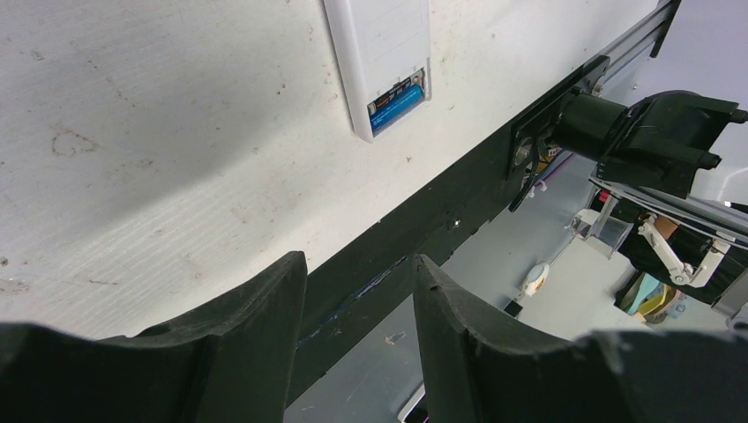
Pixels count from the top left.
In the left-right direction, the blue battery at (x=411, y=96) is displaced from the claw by 0.03 metres to the right.
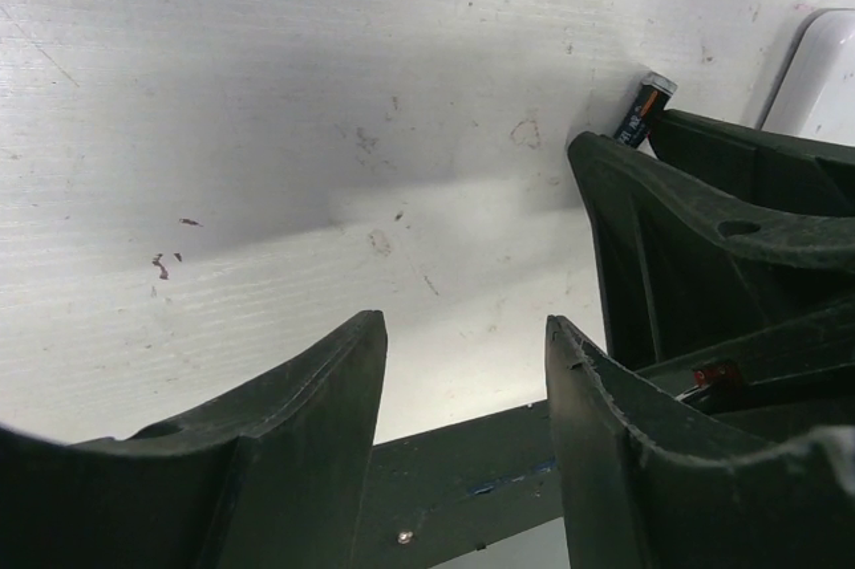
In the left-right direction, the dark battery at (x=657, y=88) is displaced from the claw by 0.06 metres to the right.
